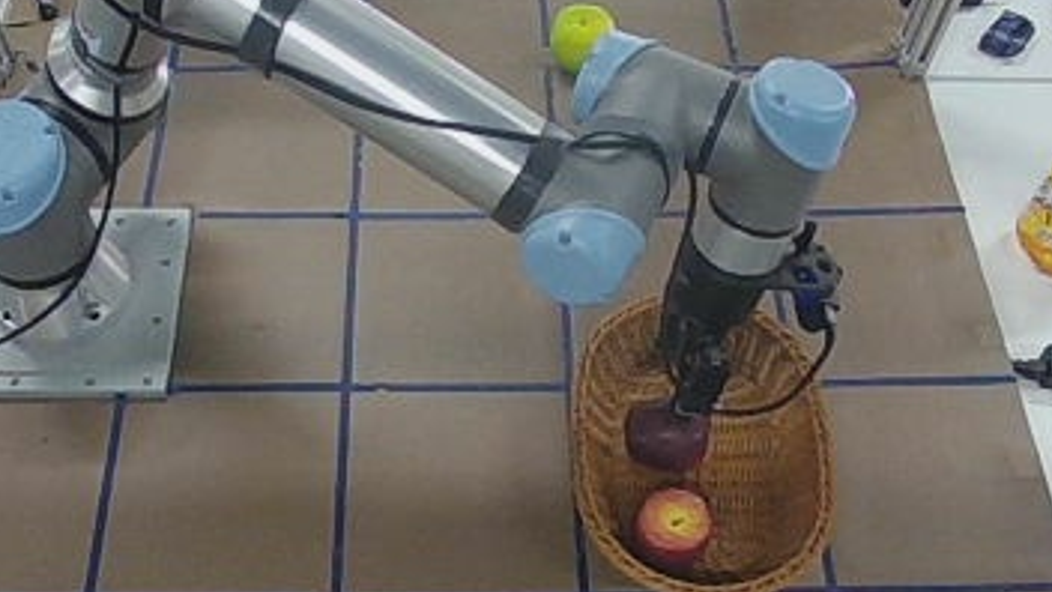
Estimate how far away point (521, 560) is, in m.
1.079
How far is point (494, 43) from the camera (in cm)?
144.1
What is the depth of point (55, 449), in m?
1.145
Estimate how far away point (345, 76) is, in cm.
71.9
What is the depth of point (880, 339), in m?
1.203
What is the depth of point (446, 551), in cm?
108.4
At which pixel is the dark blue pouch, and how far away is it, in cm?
(1011, 34), 151.9 cm
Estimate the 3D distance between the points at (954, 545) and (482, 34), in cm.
86.4
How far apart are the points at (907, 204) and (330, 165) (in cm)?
68.6
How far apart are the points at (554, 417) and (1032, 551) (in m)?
0.485
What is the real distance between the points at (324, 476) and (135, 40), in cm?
44.6
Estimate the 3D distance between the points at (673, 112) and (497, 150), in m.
0.141
